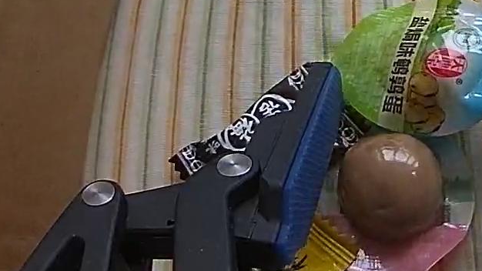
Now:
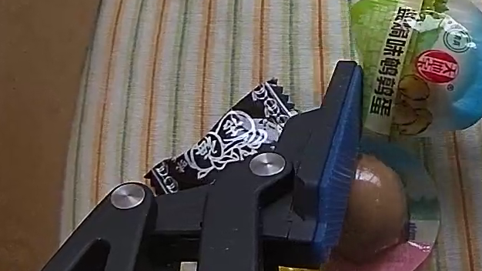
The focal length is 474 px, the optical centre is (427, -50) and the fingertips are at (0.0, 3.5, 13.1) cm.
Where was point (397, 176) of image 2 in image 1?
[433, 156]
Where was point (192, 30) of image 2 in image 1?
[221, 9]
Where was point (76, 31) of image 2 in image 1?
[99, 10]
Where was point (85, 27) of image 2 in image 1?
[108, 6]
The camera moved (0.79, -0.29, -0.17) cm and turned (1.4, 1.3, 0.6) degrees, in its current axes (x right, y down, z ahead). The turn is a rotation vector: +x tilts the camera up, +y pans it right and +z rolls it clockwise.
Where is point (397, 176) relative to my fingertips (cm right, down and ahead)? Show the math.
In image 1: (433, 156)
Lens distortion: too large to triangulate
Estimated depth ≈ 11.1 cm
Right of the camera ≈ -0.8 cm
Down from the camera ≈ 5.8 cm
From the fingertips = (right, down, depth) − fingertips = (-0.8, 5.8, 11.1) − (0.0, 3.5, 13.1) = (-0.8, 2.3, -2.0) cm
Would the fingertips close on that exact spot? maybe
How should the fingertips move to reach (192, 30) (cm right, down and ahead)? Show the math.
In image 1: (221, 9)
Lens distortion: too large to triangulate
Estimated depth ≈ 13.9 cm
Right of the camera ≈ -7.6 cm
Down from the camera ≈ 2.6 cm
From the fingertips = (right, down, depth) − fingertips = (-7.6, 2.6, 13.9) − (0.0, 3.5, 13.1) = (-7.6, -0.9, 0.8) cm
Would the fingertips close on that exact spot? no
